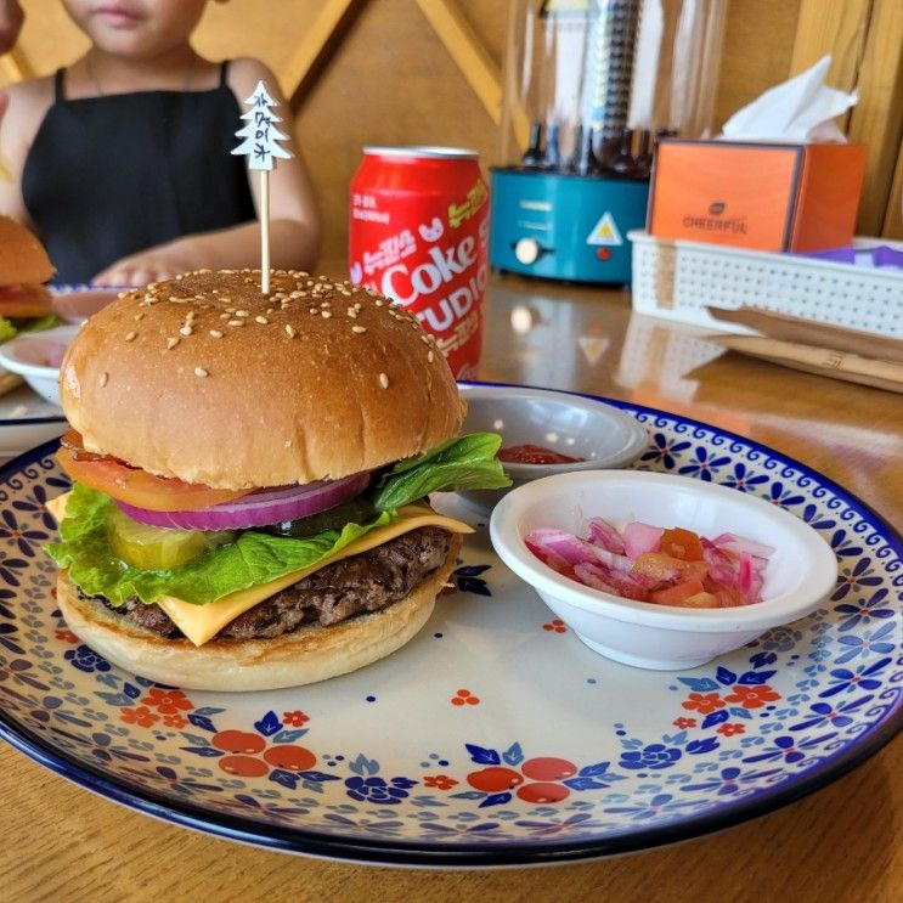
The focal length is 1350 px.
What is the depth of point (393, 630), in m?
0.373
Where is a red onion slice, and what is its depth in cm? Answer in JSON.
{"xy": [258, 507], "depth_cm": 37.2}
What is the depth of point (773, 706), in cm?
35.6
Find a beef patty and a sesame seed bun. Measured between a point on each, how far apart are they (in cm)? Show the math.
Beef patty: at (325, 590), depth: about 37.2 cm
Sesame seed bun: at (254, 653), depth: about 35.7 cm
Offset across the image: about 2.3 cm
Depth offset = 37.2 - 35.7 = 1.5 cm
Distance = sqrt(offset across the image^2 + depth offset^2) = sqrt(2.3^2 + 1.5^2) = 2.7 cm
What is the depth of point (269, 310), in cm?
38.1
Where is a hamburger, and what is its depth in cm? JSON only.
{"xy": [257, 481], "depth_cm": 36.3}
